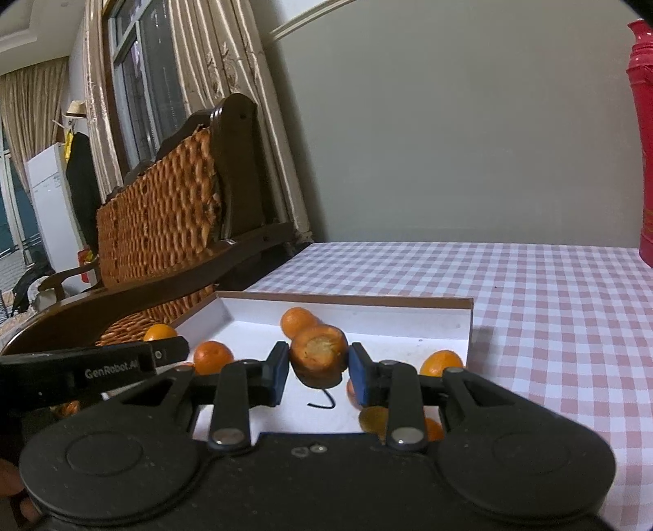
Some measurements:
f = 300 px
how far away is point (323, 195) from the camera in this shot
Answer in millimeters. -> Approximately 705 mm
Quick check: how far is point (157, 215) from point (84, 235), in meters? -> Approximately 1.421 m
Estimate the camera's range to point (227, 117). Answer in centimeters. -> Approximately 58.6 cm
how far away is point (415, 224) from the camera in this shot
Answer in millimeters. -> Approximately 587 mm
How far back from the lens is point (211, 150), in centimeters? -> Approximately 61.2 cm
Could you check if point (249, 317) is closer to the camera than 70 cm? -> Yes
